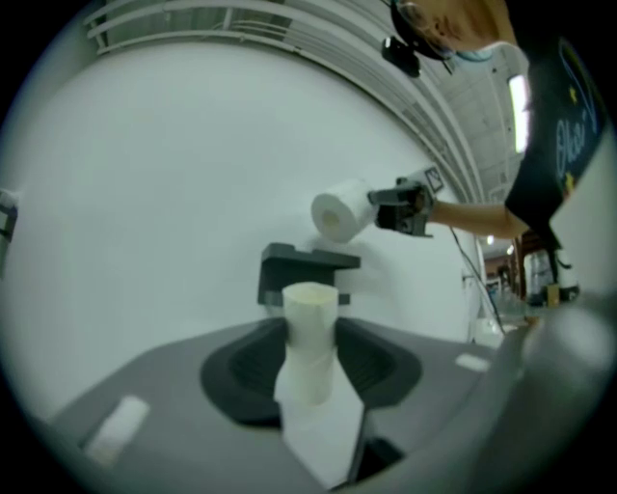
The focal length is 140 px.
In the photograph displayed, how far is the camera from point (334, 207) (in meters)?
0.244

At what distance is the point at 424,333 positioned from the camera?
47.8cm

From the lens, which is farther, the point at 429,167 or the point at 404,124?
the point at 404,124

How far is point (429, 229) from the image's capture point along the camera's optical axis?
668 mm

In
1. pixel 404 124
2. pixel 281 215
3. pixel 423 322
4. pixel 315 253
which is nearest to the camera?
pixel 315 253

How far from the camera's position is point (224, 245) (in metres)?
0.246

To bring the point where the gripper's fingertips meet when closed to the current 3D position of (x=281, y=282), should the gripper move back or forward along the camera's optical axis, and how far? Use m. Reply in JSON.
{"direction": "forward", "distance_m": 0.163}

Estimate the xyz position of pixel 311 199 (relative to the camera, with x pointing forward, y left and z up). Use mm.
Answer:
(358, -5, 120)

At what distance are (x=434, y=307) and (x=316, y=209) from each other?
75.0 cm

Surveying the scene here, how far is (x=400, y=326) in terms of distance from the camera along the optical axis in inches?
16.09

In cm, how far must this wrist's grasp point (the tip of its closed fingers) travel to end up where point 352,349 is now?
4.0

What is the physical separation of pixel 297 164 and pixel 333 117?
40.5 cm

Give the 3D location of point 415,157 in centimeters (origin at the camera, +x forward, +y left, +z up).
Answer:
(94.4, -88.5, 74.3)

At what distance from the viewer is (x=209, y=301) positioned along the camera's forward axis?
0.212 metres

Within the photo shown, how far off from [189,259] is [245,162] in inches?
9.64

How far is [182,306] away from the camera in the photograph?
0.620 feet

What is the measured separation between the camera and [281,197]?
32.1 cm

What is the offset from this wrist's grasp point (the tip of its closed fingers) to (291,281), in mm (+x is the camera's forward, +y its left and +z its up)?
(173, 44, -15)

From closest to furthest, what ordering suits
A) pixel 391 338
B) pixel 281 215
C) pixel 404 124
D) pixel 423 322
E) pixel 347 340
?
pixel 391 338
pixel 347 340
pixel 281 215
pixel 423 322
pixel 404 124

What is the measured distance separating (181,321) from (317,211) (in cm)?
31.1

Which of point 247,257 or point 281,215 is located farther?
point 281,215

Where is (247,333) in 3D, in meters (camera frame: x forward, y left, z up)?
(0.065, 0.032, -0.044)

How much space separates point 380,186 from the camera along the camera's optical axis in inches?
20.43

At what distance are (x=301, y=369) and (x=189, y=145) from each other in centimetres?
46.5

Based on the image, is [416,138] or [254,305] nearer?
[254,305]

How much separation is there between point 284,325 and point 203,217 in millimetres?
259

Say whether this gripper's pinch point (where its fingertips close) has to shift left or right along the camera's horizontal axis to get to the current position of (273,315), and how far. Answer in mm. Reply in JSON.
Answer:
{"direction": "left", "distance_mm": 76}
